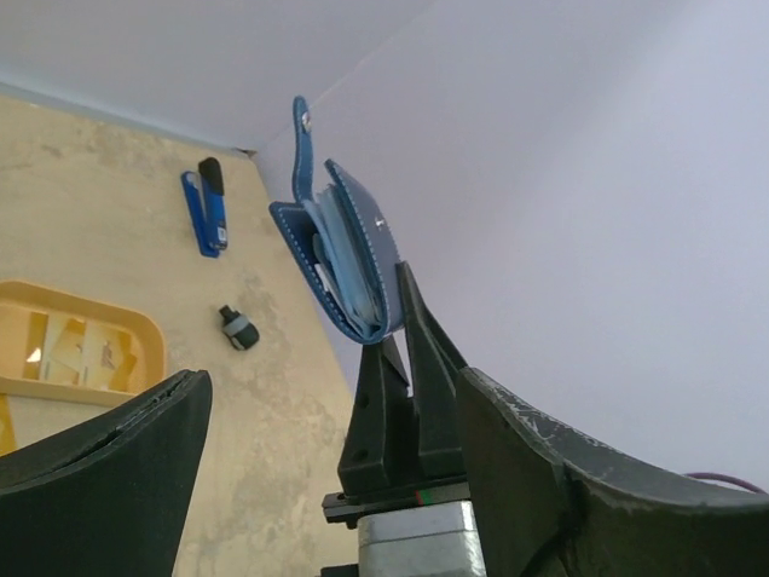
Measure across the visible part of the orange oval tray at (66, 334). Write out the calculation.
Physical size ≈ 10.9 cm
Endpoints: (55, 399), (73, 295)
Apparent size = √((73 − 55)² + (399 − 295)²) = 106 px
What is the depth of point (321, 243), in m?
0.215
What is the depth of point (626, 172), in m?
0.723
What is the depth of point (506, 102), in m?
0.796
